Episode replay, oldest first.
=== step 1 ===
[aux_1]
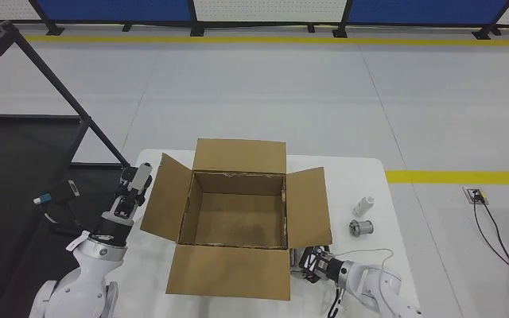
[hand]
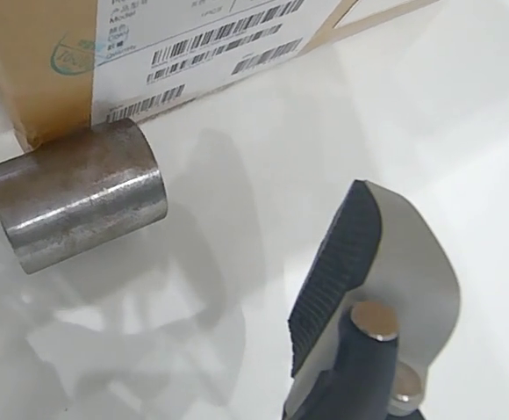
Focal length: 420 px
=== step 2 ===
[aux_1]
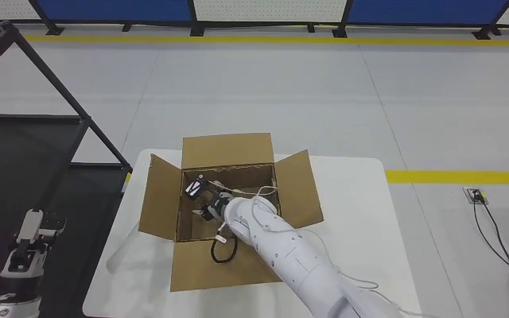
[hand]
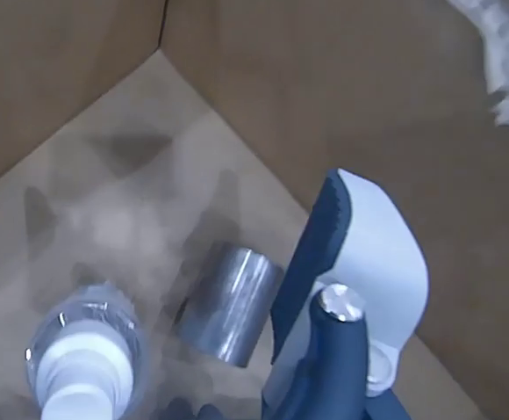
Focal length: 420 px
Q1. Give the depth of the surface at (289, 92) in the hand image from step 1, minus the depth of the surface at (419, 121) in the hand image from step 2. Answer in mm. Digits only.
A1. 58

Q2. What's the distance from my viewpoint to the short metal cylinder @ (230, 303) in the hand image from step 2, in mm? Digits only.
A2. 203

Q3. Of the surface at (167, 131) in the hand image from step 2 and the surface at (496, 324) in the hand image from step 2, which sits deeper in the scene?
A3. surface at (167, 131) in the hand image from step 2

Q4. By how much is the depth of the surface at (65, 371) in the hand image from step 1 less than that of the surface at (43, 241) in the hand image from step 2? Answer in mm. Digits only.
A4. 62

